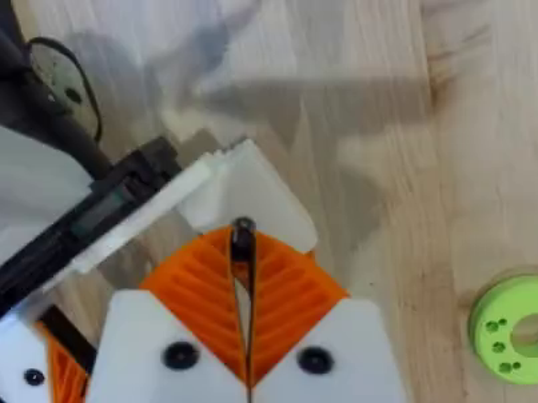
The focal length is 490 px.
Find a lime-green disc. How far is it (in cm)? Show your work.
Location: (526, 295)
Opposite edges: (530, 275), (530, 383)
Apparent size = 383 - 275 = 108 px
Real size: about 8.9 cm
Depth = focal length * real size / apparent size = 490 * 8.9 / 108 = 40.4 cm
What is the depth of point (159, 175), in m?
0.206
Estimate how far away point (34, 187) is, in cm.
17.5
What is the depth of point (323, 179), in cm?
38.0
